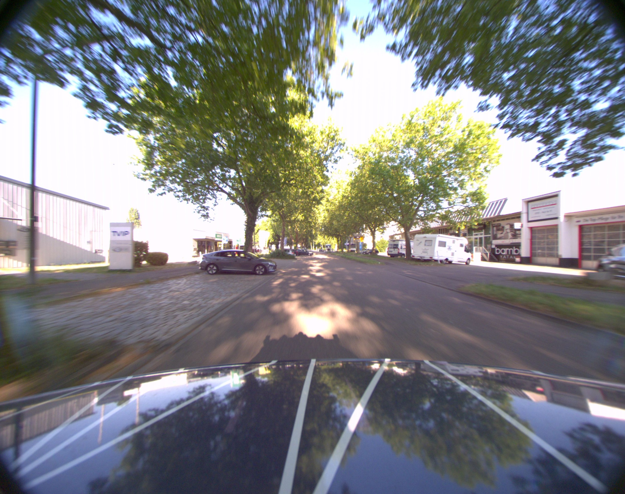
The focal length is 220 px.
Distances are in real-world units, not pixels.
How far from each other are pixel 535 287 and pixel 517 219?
83.3 ft

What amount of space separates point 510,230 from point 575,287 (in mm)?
25677

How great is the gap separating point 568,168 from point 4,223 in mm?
27968

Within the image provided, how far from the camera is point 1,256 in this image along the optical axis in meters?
12.7

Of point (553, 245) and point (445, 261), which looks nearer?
point (445, 261)

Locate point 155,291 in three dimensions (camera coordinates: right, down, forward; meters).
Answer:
(-5.97, 1.58, 8.27)

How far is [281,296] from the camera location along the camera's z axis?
7.61 meters

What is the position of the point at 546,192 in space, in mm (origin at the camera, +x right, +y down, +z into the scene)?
(23696, -5763, 22296)

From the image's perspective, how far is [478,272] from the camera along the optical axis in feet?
43.1

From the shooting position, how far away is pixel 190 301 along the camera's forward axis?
6.81 metres

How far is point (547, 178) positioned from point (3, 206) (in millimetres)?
27721

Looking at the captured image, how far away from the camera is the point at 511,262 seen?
25523 mm

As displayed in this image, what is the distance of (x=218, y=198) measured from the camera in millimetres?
17735

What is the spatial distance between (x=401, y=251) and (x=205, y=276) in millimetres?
25246

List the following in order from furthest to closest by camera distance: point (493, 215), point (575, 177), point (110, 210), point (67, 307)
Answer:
point (493, 215)
point (110, 210)
point (575, 177)
point (67, 307)

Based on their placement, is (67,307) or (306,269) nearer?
(67,307)

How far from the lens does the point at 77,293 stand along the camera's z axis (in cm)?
724

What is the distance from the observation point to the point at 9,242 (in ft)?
43.0

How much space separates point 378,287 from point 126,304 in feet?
27.2

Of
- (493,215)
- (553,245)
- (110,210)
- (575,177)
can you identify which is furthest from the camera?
(493,215)

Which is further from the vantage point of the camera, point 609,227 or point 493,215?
point 493,215

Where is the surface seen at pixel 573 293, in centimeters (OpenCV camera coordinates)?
(792, 136, 670)

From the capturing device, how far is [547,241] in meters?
24.8
